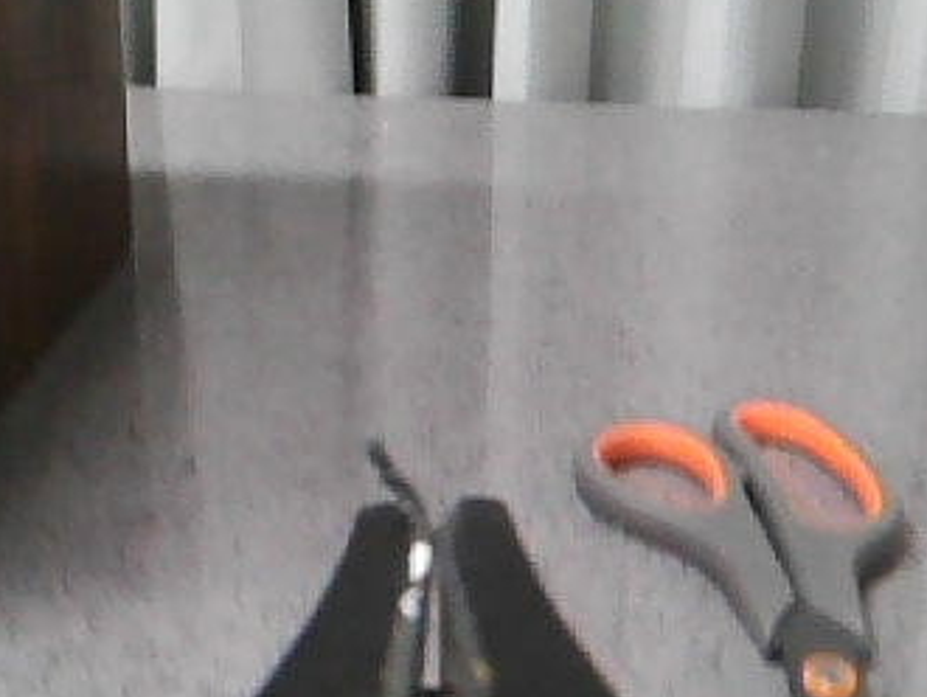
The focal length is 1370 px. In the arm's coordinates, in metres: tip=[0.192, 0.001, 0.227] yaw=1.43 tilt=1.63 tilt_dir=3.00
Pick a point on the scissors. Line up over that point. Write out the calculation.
Scissors: at (790, 555)
Spot straight below the gripper: below the picture
Offset right in the picture ~ 0.077 m
Offset up in the picture ~ 0.181 m
Picture right, in the arm's axes = (cos(yaw), sin(yaw)) = (cos(1.43), sin(1.43)) = (0.140, 0.990)
Picture up, in the arm's axes = (-sin(yaw), cos(yaw)) = (-0.990, 0.140)
Move = offset right * picture right + offset up * picture up = 0.077 * (0.140, 0.990) + 0.181 * (-0.990, 0.140) = (-0.168, 0.102) m
Target = tip + move = (0.192, 0.001) + (-0.168, 0.102) = (0.024, 0.103) m
Distance to move = sqrt((-0.168)**2 + 0.102**2) = 0.197 m
Lined up before moving (within 0.02 m)? 0.197 >= 0.02, so no
